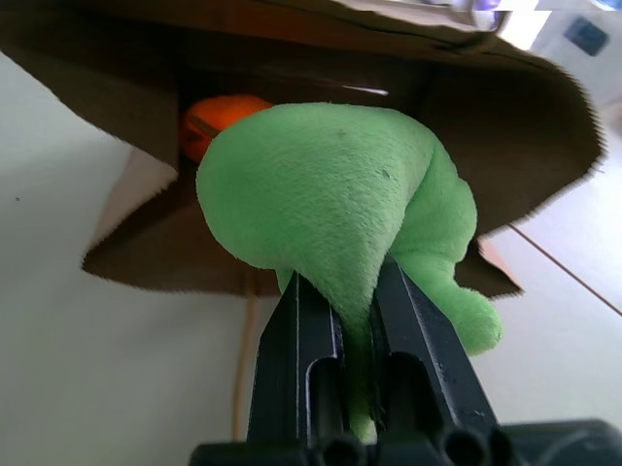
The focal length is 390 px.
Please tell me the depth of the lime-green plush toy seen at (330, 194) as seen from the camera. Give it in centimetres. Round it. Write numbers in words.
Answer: eight centimetres
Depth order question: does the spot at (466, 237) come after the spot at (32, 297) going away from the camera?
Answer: nope
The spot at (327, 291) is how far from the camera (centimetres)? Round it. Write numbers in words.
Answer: seven centimetres
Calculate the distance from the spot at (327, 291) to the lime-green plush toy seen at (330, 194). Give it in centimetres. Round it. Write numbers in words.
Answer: two centimetres
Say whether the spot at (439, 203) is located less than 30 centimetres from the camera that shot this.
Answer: yep
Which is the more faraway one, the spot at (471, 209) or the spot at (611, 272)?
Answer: the spot at (611, 272)
